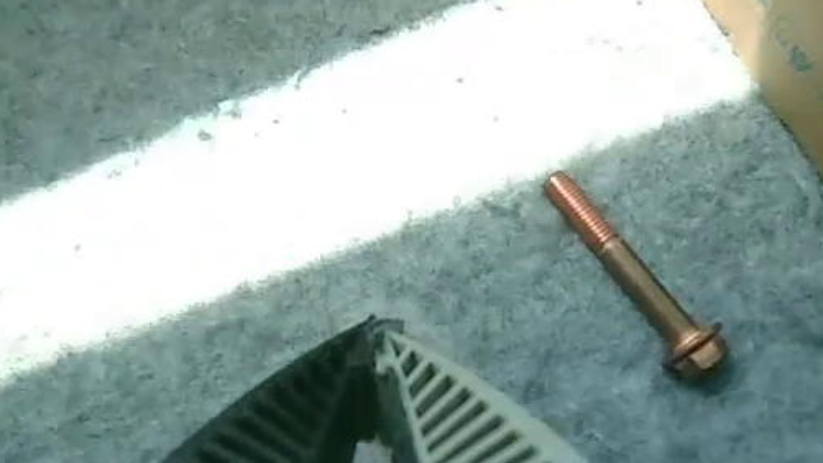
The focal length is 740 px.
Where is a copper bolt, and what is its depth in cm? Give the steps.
Pixel: (697, 347)
Opposite edges: (566, 221), (716, 369)
Span in pixels = √((716 − 566)² + (369 − 221)²) = 211 px
Actual span ≈ 6.1 cm
Distance from the camera = focal length × actual span / span in pixels = 740 × 6.1 / 211 = 21.4 cm
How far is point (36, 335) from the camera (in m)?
0.243
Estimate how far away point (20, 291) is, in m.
0.247
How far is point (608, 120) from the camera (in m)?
0.246
